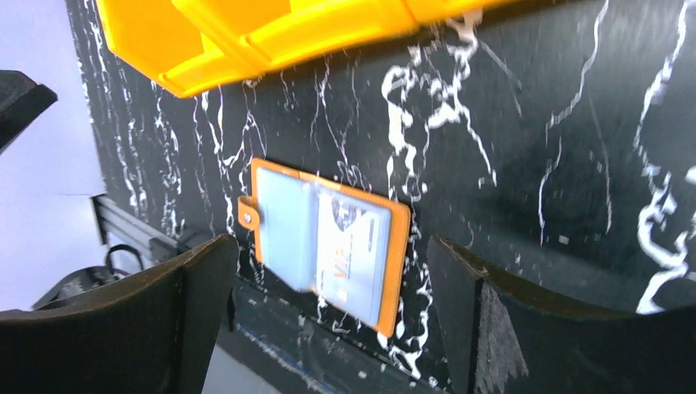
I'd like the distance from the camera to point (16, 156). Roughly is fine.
Roughly 54 cm.
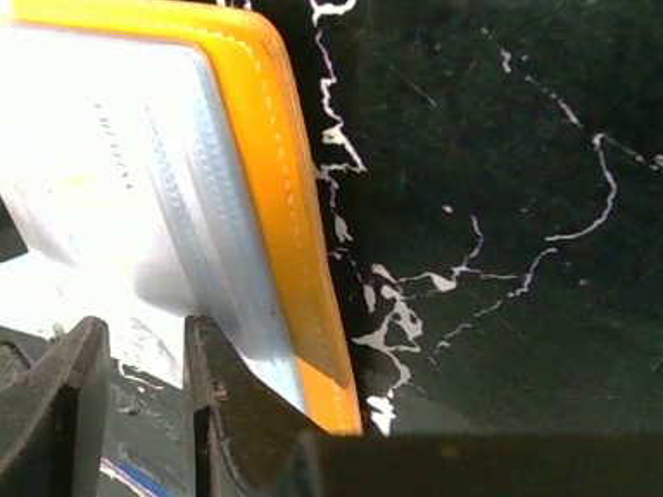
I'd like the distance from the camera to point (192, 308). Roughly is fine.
Roughly 15 cm.
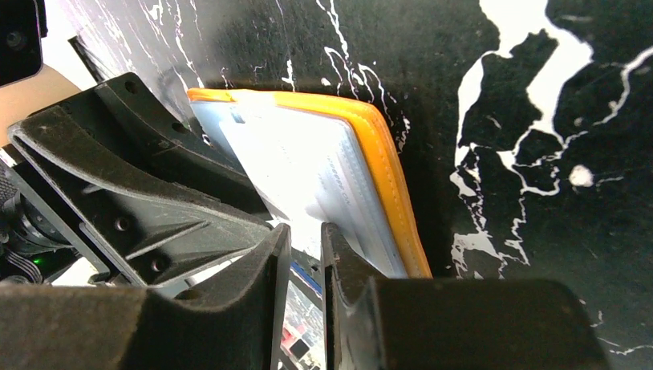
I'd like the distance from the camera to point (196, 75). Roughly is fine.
Roughly 20 cm.
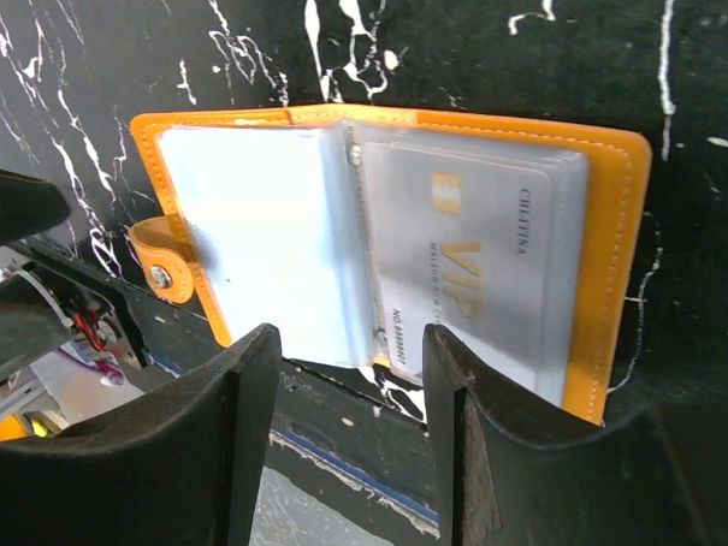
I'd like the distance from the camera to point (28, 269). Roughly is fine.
Roughly 40 cm.
